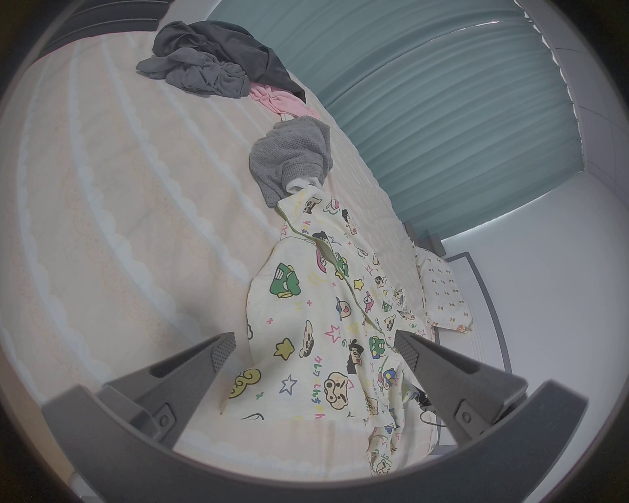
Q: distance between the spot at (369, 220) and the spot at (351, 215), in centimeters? 15.0 cm
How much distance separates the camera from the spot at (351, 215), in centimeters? 46.7 cm
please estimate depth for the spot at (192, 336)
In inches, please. 4.5 in
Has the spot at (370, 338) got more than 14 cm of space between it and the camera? yep
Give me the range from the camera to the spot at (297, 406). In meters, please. 0.146 m
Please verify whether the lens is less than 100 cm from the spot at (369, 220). yep
